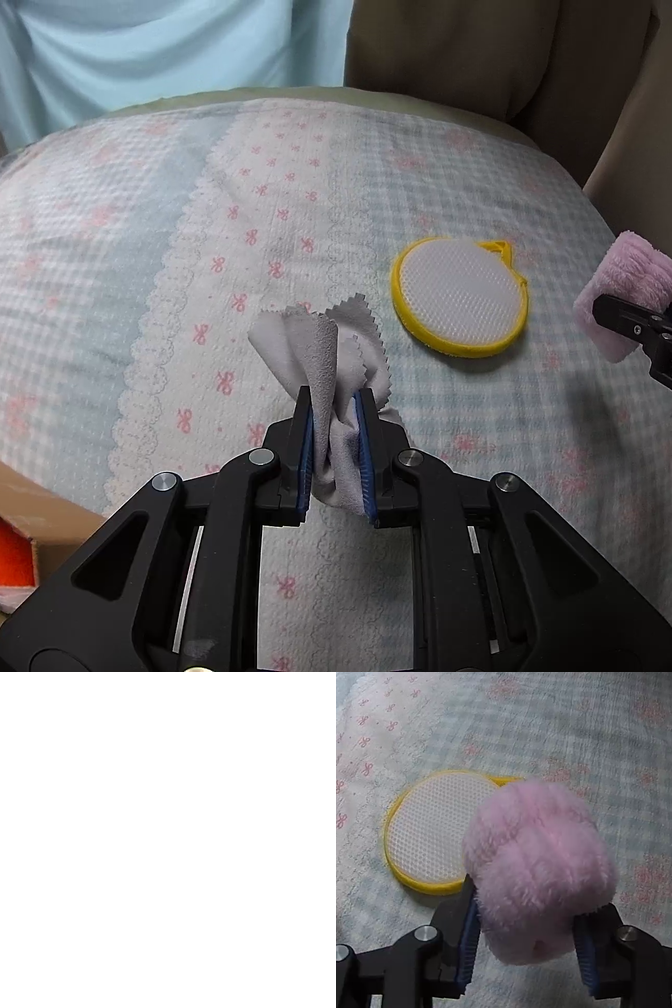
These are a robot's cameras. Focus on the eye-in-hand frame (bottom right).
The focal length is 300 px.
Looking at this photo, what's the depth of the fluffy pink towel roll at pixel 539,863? 8.8 cm
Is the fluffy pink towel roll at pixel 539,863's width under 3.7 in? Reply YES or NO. YES
